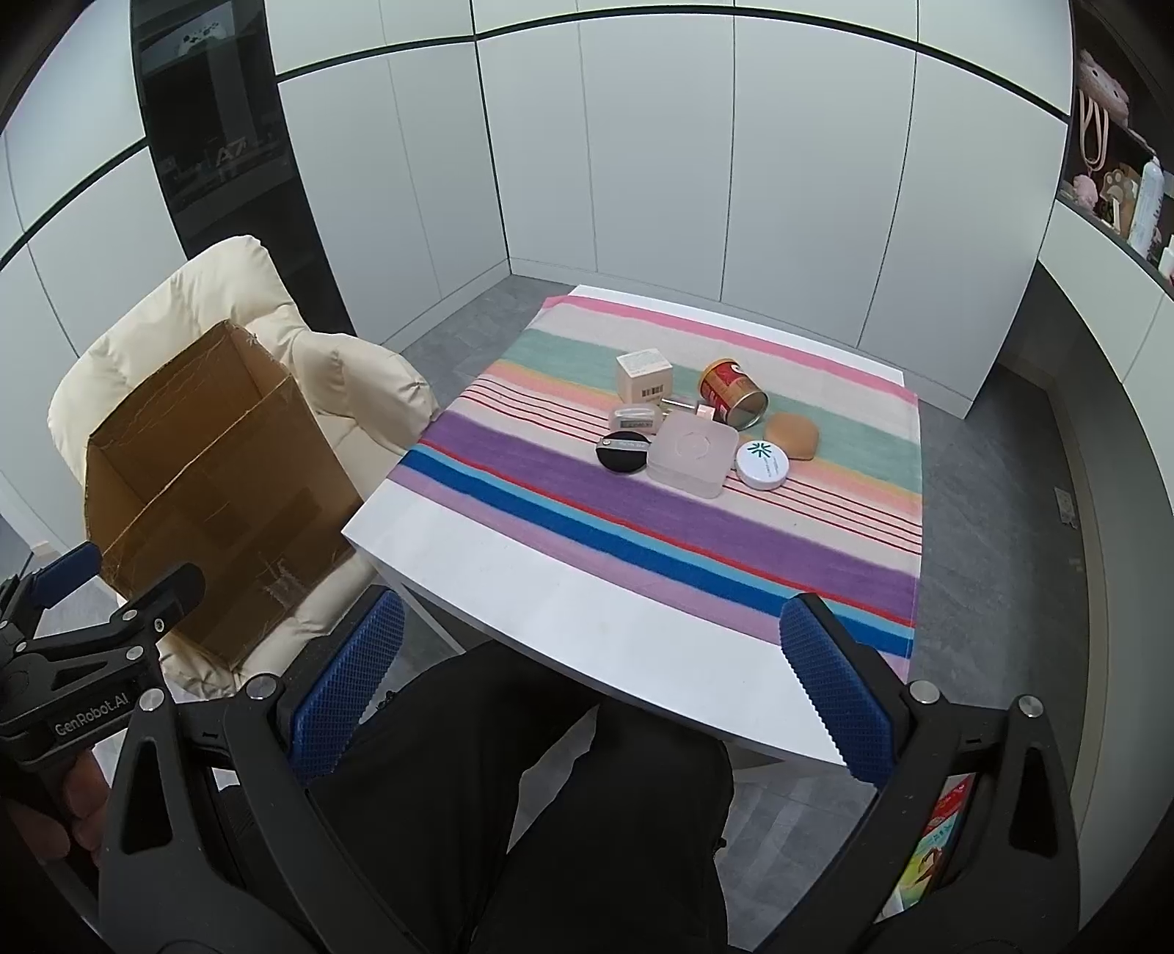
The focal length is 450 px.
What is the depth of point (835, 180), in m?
0.886
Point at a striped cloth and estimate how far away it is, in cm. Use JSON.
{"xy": [661, 514], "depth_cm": 42.3}
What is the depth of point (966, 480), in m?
0.944
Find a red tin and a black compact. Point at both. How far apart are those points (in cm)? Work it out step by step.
Red tin: at (731, 393), depth ≈ 46.0 cm
Black compact: at (622, 453), depth ≈ 45.6 cm
Difference in the image plane ≈ 13.3 cm
Depth difference = 46.0 - 45.6 = 0.4 cm
Distance = √(difference in the image plane² + depth difference²) = √(13.3² + 0.4²) = 13.3 cm
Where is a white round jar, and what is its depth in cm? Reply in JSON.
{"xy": [761, 464], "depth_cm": 43.5}
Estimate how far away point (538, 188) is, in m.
1.409
